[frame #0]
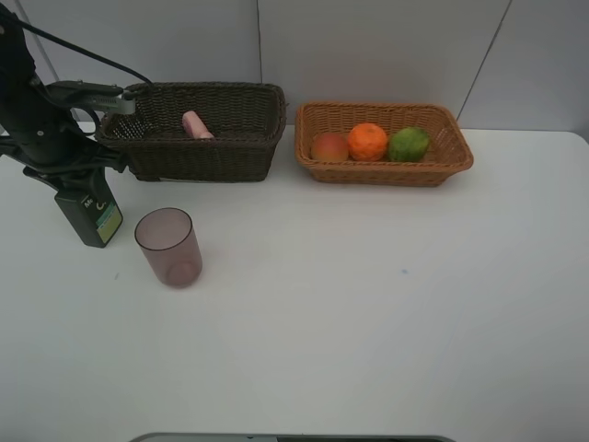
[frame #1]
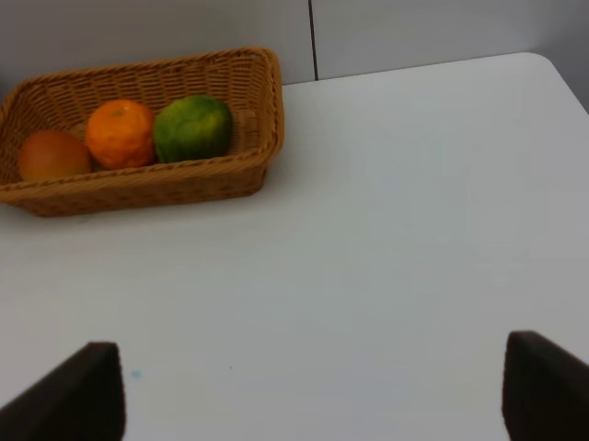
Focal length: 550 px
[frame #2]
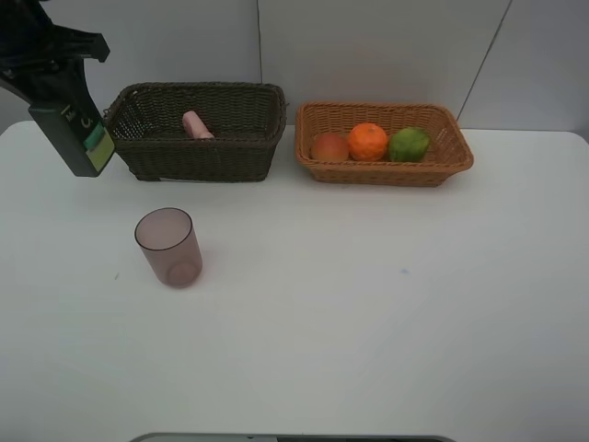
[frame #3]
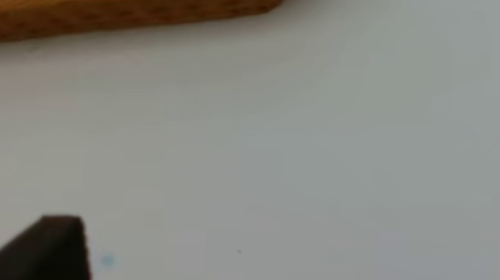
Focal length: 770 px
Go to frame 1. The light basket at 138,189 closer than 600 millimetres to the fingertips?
Yes
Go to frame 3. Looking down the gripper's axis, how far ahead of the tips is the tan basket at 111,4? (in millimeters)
384 millimetres in the pointing direction.
